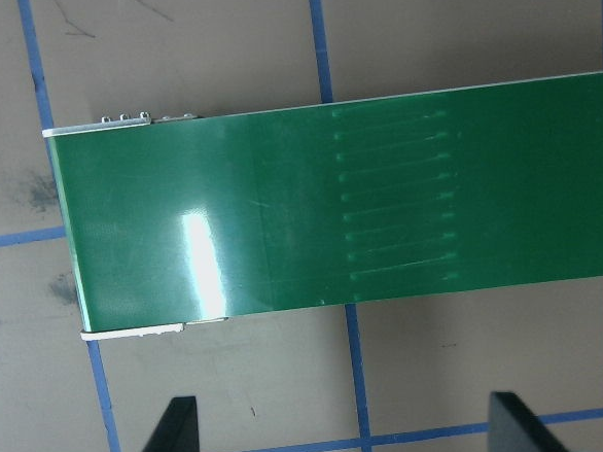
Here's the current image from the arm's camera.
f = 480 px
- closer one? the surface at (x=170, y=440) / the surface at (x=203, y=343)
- The surface at (x=170, y=440)
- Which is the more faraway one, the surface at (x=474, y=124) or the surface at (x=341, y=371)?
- The surface at (x=341, y=371)
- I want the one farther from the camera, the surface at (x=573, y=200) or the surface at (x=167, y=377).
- The surface at (x=167, y=377)
